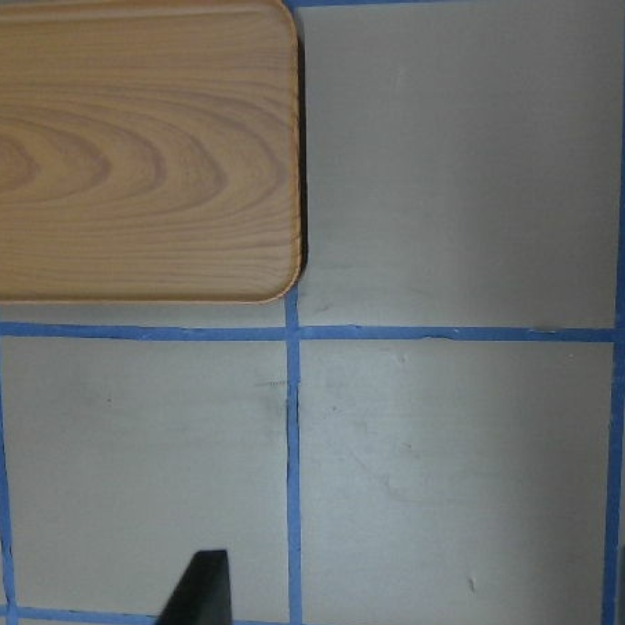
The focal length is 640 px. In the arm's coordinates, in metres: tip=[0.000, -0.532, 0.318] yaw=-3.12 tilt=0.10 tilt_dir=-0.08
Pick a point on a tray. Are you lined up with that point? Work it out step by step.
Tray: at (113, 141)
Going straight down, the gripper lands at: (431, 369)
Error right in the image ≈ -0.236 m
Error up in the image ≈ 0.173 m
Image right, in the arm's axes = (cos(yaw), sin(yaw)) = (cos(-3.12), sin(-3.12)) = (-1.000, -0.022)
Image up, in the arm's axes = (-sin(yaw), cos(yaw)) = (0.022, -1.000)
Move = error right · image right + error up · image up = -0.236 · (-1.000, -0.022) + 0.173 · (0.022, -1.000) = (0.240, -0.168) m
New position = tip + move = (0.000, -0.532) + (0.240, -0.168) = (0.240, -0.700) m
Length of the move = √(0.240² + (-0.168)²) = 0.293 m
Lined up (within 0.02 m)? 0.293 ≥ 0.02, so no
